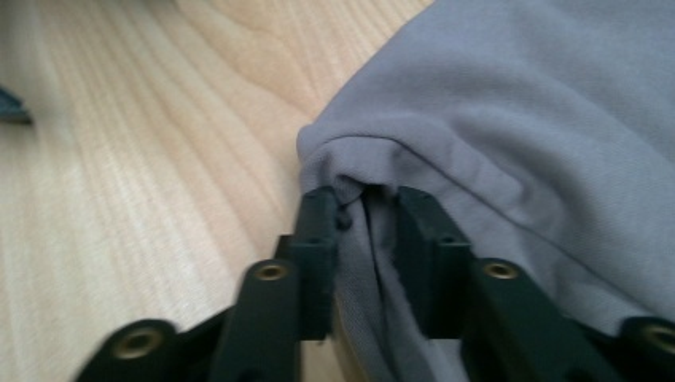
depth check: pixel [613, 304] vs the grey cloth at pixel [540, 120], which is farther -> That would be the grey cloth at pixel [540, 120].
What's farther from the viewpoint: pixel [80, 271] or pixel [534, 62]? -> Pixel [534, 62], by depth.
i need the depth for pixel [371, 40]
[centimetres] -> It's 15 centimeters away.
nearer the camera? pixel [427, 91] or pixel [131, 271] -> Pixel [131, 271].
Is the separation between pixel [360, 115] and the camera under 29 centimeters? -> yes
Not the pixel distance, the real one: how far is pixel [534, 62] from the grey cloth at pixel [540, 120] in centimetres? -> 3 centimeters or so.
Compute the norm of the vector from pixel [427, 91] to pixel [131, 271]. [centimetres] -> Approximately 12 centimeters.
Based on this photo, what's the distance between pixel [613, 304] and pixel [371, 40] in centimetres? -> Somewhere around 13 centimeters.
